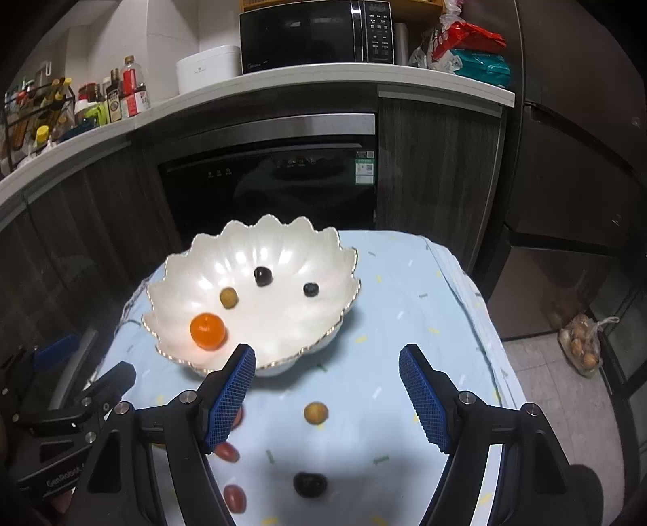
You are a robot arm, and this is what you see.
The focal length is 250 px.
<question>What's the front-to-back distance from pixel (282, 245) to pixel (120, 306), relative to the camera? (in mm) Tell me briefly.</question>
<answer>Along the optical axis, pixel (120, 306) is offset behind pixel (282, 245) by 66 millimetres.</answer>
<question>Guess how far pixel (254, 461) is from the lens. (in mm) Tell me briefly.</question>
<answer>The depth of pixel (254, 461) is 179 millimetres.</answer>
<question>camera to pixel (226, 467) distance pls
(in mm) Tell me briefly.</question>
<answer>Along the camera's viewing axis, pixel (226, 467) is 170 millimetres out.</answer>
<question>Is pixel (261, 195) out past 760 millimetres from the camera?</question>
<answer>No.</answer>
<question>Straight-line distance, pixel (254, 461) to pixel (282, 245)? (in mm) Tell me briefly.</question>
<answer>Going straight from pixel (254, 461) to pixel (282, 245) covers 310 millimetres.</answer>
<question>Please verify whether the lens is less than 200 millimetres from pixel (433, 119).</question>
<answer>No.</answer>
